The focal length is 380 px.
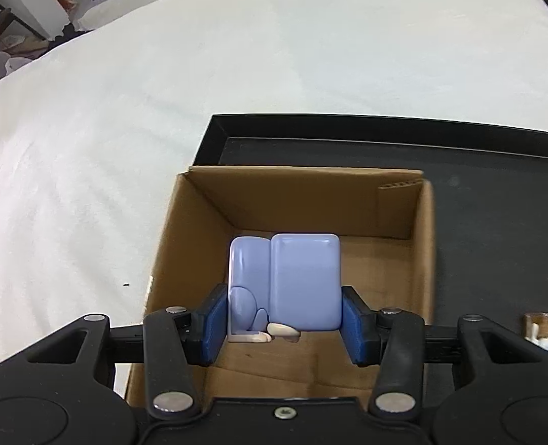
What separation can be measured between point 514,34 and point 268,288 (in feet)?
1.35

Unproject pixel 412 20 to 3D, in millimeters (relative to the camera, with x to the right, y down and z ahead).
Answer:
(160, -232, 370)

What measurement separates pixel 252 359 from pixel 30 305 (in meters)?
0.27

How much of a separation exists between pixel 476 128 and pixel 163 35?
0.44 m

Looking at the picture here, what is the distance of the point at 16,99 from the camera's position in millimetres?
571

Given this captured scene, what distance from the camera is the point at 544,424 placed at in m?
0.04

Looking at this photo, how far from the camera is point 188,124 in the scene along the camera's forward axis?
39.3 cm

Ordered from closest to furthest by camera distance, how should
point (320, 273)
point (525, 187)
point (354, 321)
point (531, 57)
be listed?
point (354, 321)
point (320, 273)
point (525, 187)
point (531, 57)

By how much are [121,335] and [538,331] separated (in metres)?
0.25

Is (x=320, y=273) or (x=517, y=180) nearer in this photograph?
(x=320, y=273)

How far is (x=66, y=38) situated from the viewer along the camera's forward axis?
147.4 centimetres

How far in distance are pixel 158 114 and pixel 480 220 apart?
35.5cm

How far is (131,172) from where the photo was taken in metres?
0.39

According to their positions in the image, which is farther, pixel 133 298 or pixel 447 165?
pixel 133 298

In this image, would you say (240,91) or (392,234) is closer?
(392,234)

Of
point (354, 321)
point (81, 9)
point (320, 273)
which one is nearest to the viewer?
point (354, 321)

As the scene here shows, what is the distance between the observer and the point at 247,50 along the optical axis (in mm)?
420

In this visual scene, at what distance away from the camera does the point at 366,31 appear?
15.03 inches

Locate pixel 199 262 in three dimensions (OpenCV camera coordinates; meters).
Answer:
(-0.051, 0.028, 0.257)

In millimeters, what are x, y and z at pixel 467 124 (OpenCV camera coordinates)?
(151, -75, 262)

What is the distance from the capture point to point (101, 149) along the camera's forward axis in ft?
1.38

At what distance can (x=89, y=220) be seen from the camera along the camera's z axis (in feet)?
1.24

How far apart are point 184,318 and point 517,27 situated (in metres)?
0.45
